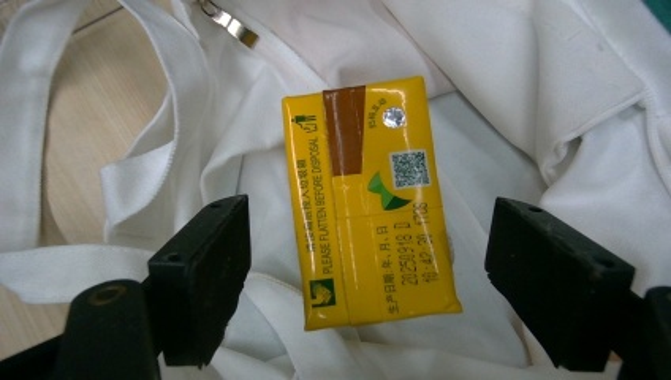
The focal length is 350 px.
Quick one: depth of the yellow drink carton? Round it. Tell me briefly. The yellow drink carton sits about 4 in away.
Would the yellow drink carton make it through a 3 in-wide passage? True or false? true
